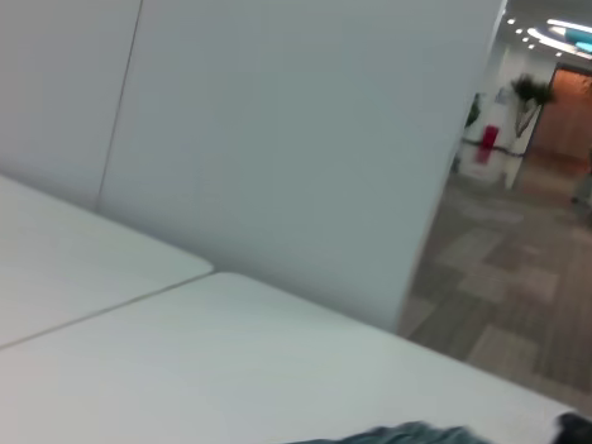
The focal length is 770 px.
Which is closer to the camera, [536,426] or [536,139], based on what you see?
[536,426]

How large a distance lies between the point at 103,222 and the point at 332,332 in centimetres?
31.5

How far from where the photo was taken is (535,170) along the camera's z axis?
21.770 ft

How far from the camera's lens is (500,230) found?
17.128 feet

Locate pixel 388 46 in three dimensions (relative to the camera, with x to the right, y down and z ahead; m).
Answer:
(0.094, -0.179, 0.792)

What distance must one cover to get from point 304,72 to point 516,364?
2.277 meters

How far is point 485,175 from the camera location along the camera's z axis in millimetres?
6662

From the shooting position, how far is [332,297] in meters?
0.850

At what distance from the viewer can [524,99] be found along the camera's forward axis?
6.531m

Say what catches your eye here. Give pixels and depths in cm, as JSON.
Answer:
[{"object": "carpeted hallway", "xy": [525, 290], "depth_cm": 391.7}]

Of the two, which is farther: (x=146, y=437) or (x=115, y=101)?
(x=115, y=101)

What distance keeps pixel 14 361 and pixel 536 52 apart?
6.512 m

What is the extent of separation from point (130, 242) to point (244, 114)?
0.191 m

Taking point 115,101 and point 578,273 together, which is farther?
point 578,273

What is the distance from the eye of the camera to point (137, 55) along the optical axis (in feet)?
2.943

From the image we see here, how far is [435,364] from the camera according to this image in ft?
2.419

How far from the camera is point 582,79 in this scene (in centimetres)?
643.5

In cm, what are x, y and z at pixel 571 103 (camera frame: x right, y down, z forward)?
(224.2, -97.5, 649.3)
